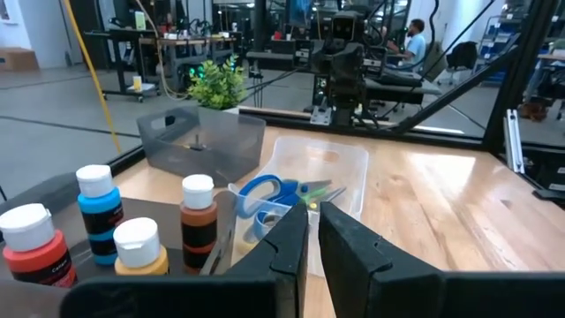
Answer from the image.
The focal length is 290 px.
Compared with the jaws, the red paint bottle located at (36, 254) is off to the left.
In the gripper's forward direction, the gap from the tips to the red paint bottle located at (36, 254) measures 6.8 cm.
